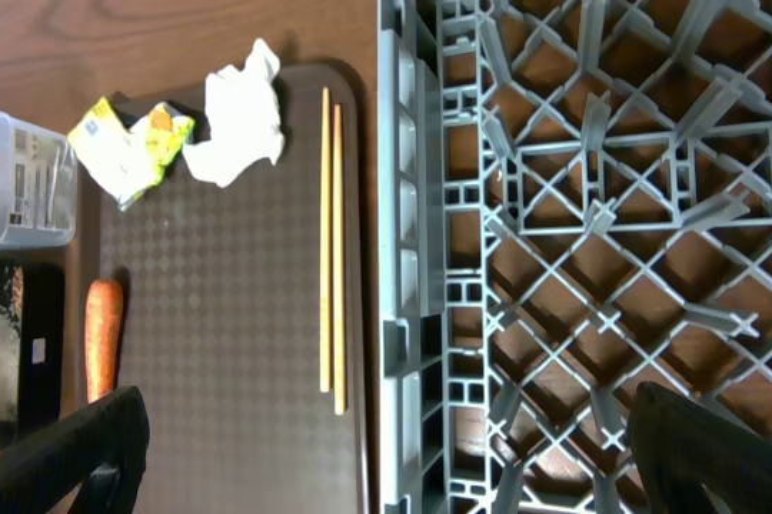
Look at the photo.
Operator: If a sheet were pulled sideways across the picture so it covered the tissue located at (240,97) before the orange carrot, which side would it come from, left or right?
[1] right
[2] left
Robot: 1
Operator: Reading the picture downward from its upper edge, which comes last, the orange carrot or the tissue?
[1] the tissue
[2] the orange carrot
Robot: 2
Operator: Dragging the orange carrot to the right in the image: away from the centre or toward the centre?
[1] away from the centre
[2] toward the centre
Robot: 2
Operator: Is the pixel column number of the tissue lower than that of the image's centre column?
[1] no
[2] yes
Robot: 2
